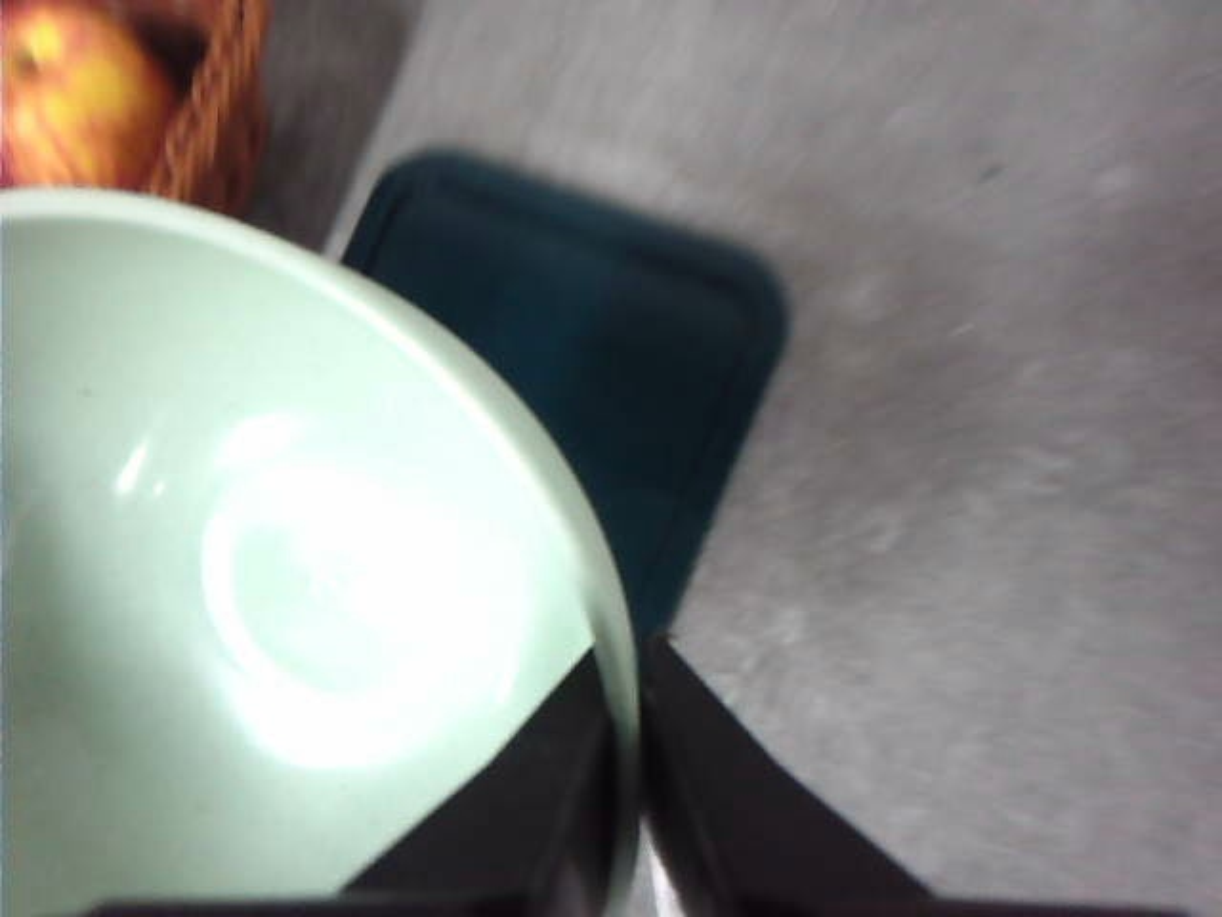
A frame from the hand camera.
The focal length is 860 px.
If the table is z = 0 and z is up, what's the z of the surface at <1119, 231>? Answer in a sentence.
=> It's 0.0 centimetres up.
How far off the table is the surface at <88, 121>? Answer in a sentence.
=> It's 6.3 centimetres up.
